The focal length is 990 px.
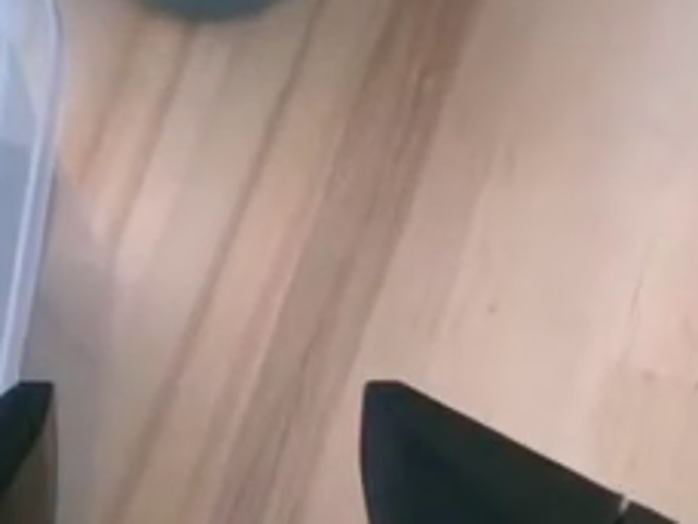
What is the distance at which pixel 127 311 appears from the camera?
31.2 centimetres

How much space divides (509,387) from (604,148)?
0.267 ft

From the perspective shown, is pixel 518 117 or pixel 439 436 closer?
pixel 439 436

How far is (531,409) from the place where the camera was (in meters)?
0.30

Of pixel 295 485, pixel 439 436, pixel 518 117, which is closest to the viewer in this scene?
pixel 439 436

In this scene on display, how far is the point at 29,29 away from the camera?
0.579 feet

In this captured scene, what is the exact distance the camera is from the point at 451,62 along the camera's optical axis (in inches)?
13.33

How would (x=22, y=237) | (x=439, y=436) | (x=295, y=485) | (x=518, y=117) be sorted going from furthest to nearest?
1. (x=518, y=117)
2. (x=295, y=485)
3. (x=22, y=237)
4. (x=439, y=436)

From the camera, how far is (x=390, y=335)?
1.017 ft

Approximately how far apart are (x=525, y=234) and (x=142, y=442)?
13.3 cm

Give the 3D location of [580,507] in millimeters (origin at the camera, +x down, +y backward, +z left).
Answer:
(18, -79, -17)

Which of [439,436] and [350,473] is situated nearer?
[439,436]

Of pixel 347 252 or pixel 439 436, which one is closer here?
pixel 439 436

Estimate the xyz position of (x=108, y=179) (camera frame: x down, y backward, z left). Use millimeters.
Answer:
(-28, -326, 81)

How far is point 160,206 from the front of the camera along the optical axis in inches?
12.71

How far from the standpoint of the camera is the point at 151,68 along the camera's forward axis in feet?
1.11

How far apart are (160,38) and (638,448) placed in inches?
7.83

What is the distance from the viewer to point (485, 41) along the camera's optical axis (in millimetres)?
341

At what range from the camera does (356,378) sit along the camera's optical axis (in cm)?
30.6

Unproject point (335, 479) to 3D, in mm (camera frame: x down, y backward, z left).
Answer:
(63, -296, 5)

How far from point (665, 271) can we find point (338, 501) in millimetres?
117

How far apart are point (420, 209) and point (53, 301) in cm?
12.1

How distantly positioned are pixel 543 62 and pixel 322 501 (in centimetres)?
15.6
